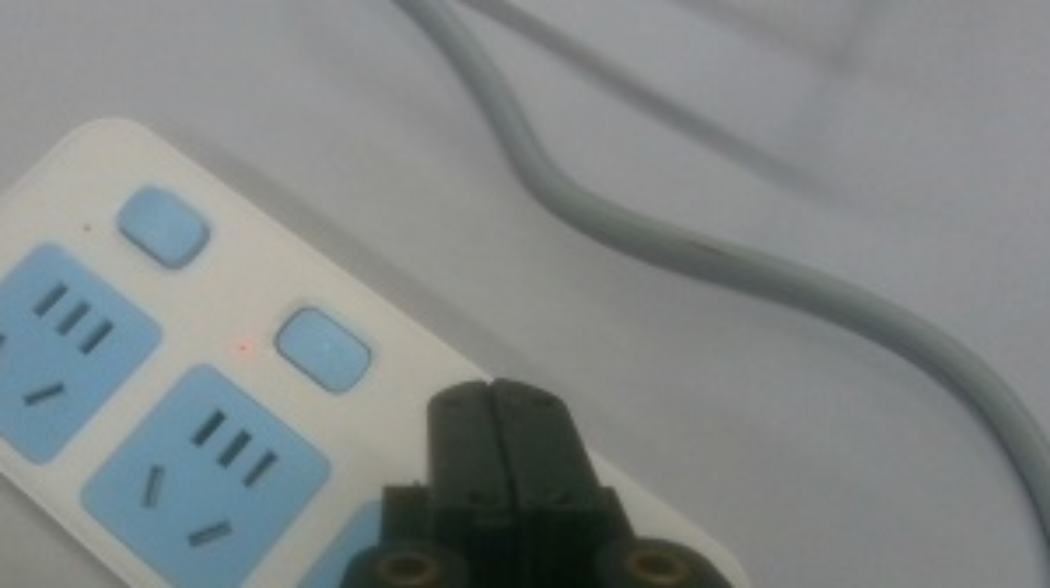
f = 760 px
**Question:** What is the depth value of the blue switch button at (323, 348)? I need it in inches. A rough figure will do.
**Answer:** around 6 inches

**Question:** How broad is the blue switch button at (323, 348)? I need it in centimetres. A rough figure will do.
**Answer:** around 1 centimetre

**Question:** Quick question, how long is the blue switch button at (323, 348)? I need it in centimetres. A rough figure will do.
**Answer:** around 2 centimetres

